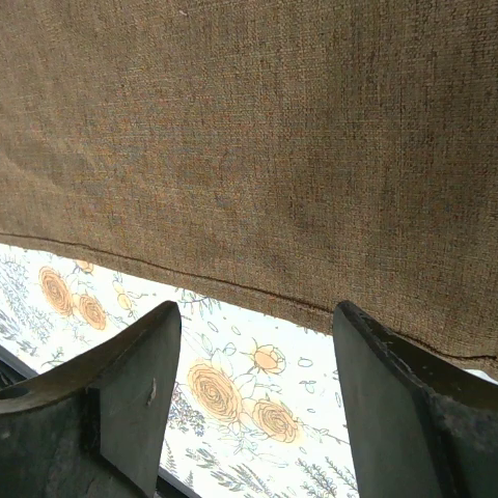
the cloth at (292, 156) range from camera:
6.6 inches.
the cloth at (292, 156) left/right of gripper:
Right.
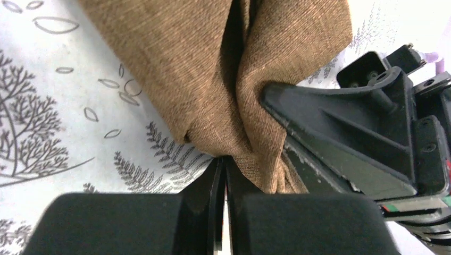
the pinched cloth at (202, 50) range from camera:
3.5 inches.
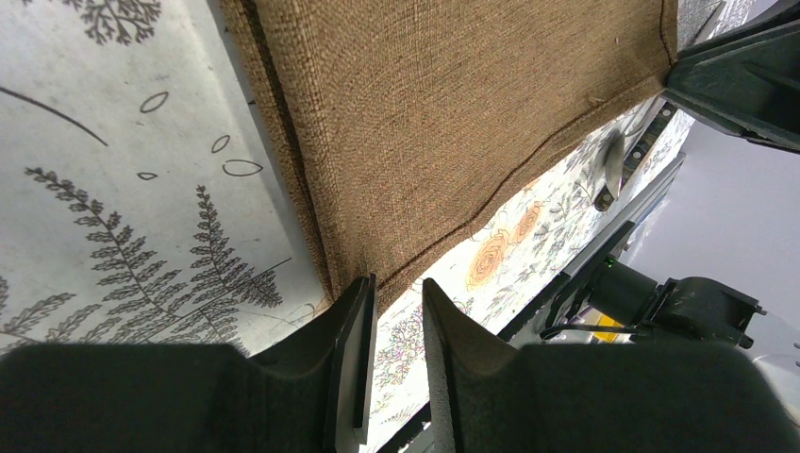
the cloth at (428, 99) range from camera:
5.0 inches.
